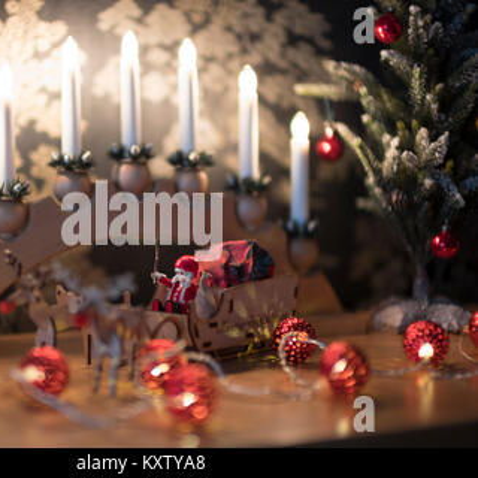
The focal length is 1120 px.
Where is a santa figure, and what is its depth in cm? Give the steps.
Pixel: (178, 286)
Opposite edges: (168, 311), (190, 256)
Apparent span = sqrt((190 - 168)^2 + (311 - 256)^2) = 59 px
True span: about 5.0 cm
Distance = focal length * true span / apparent span = 1120 * 5.0 / 59 = 94.9 cm
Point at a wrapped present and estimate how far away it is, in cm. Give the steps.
Pixel: (238, 263)
Opposite edges: (200, 268), (272, 260)
Apparent span = sqrt((272 - 200)^2 + (268 - 260)^2) = 72 px
True span: about 6.2 cm
Distance = focal length * true span / apparent span = 1120 * 6.2 / 72 = 96.4 cm
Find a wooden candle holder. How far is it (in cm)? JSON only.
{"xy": [48, 242], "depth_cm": 100.1}
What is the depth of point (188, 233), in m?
1.036
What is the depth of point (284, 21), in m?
1.151
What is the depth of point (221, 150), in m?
1.141
